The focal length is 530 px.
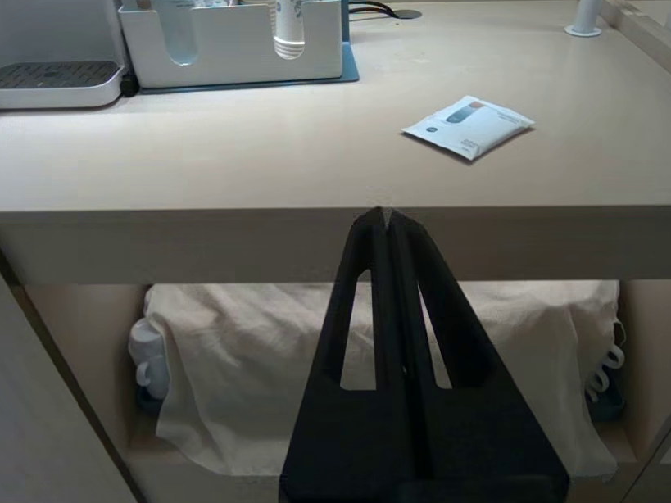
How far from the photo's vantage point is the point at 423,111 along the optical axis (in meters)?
0.650

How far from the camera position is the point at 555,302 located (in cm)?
76.8

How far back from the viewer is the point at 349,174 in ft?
1.775

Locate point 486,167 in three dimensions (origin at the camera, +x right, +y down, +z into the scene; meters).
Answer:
(0.153, -0.085, 0.545)

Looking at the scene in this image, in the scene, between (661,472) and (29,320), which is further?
(661,472)

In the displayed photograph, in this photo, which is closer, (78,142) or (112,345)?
(78,142)

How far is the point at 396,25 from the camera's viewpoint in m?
0.901

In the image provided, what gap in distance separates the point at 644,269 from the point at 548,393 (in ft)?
1.025

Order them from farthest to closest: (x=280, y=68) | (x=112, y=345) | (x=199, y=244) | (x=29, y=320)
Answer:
1. (x=112, y=345)
2. (x=280, y=68)
3. (x=29, y=320)
4. (x=199, y=244)

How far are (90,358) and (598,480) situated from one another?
30.99 inches

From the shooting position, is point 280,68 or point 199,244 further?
point 280,68

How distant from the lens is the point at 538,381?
0.787 metres

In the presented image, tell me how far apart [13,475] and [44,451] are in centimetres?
10.8

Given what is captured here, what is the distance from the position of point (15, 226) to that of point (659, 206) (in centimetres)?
61.3

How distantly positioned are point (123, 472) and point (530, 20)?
3.250 ft

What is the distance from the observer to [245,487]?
85.4 centimetres

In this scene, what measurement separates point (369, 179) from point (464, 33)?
46.7 cm

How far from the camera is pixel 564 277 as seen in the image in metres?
0.550

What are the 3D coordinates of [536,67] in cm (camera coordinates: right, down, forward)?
(28.0, -25.8, 74.9)

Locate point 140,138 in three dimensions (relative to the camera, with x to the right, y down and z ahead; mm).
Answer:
(-223, -129, 614)

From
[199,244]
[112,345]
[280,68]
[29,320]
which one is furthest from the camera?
[112,345]

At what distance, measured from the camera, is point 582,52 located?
0.789 meters

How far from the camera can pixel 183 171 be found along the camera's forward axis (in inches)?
21.92
